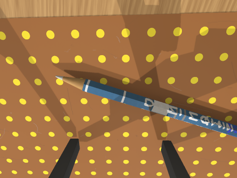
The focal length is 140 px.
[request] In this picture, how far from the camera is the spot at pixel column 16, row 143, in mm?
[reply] 115 millimeters.
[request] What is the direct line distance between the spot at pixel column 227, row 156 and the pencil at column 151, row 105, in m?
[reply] 0.083 meters.
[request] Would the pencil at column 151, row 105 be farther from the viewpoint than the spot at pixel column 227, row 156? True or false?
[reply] False.
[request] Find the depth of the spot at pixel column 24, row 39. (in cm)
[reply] 8.3 centimeters.
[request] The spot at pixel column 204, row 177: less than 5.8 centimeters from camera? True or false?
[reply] False.
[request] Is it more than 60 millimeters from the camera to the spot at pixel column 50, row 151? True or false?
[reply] True.
